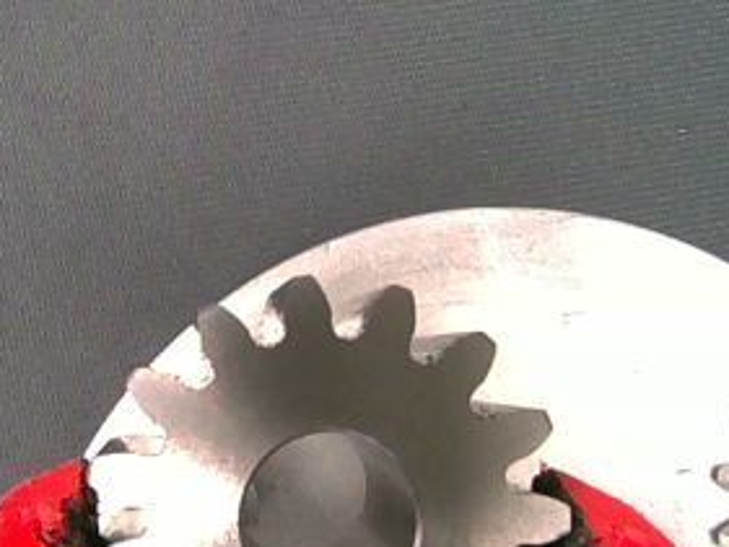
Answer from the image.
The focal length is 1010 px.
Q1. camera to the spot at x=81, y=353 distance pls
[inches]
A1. It's about 5.5 inches away.

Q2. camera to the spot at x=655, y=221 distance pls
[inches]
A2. It's about 6.3 inches away.

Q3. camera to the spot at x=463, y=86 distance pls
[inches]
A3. It's about 6.2 inches away.

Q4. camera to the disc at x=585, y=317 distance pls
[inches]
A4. It's about 5.7 inches away.

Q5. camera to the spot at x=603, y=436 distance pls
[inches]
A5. It's about 5.6 inches away.

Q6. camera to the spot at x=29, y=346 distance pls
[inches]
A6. It's about 5.5 inches away.

